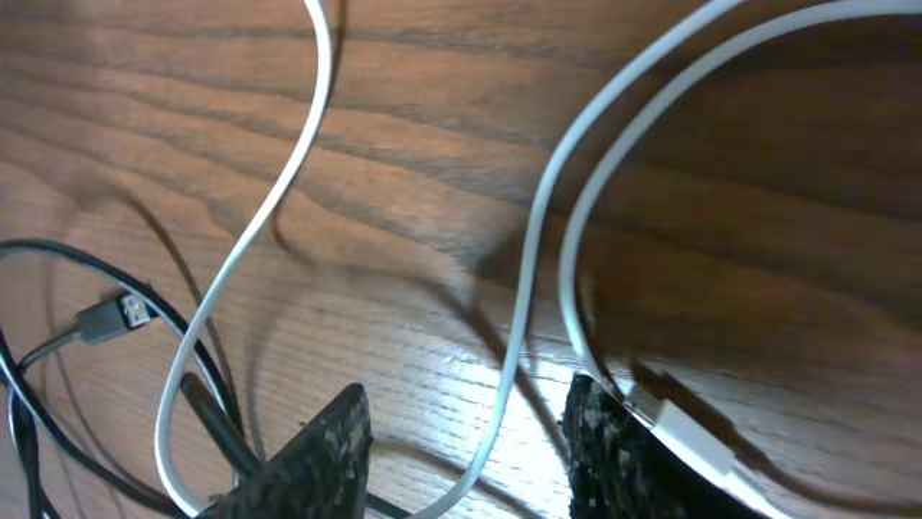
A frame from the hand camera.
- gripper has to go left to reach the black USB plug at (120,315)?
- yep
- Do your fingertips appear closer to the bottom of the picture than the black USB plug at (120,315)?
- yep
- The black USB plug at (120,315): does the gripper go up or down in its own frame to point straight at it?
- down
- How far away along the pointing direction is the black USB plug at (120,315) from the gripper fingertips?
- about 86mm
